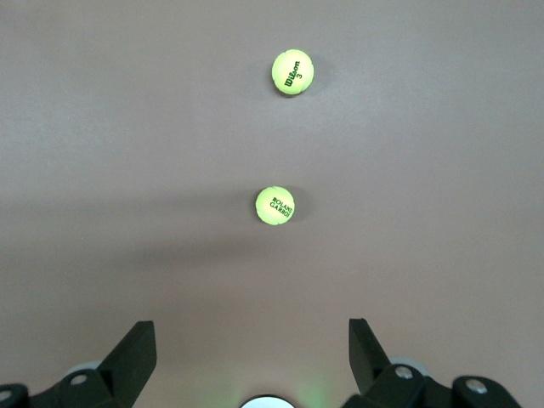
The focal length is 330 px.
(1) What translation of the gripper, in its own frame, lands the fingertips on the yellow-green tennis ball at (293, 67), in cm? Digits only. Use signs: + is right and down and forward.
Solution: +4.5, -23.3, +37.9
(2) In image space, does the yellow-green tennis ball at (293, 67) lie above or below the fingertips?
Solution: above
